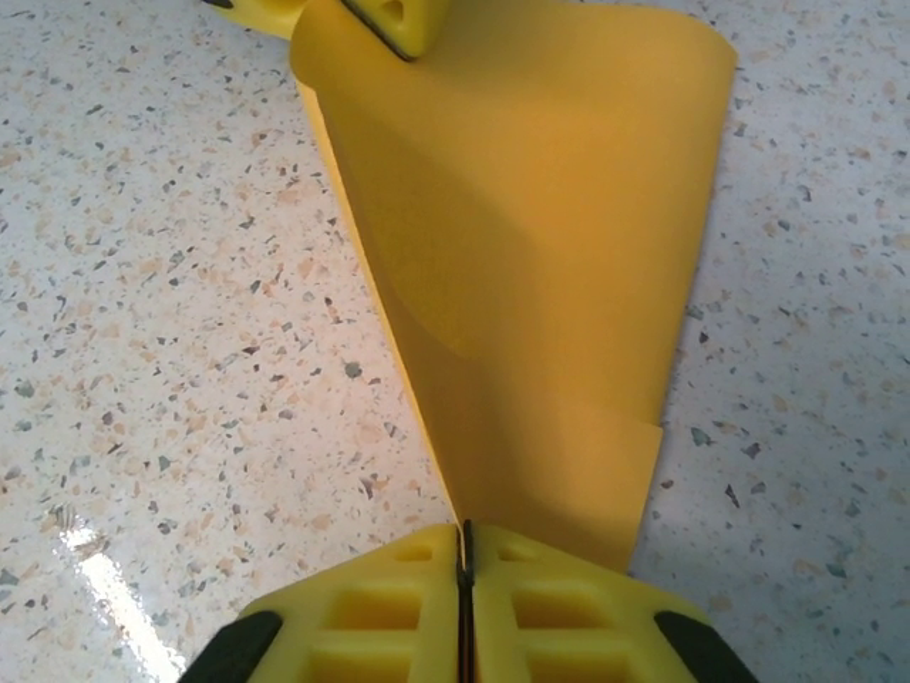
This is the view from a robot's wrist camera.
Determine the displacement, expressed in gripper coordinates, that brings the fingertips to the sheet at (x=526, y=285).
0.5 inches to the right / 1.3 inches up / 1.6 inches forward
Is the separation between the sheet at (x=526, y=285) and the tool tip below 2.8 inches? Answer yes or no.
yes
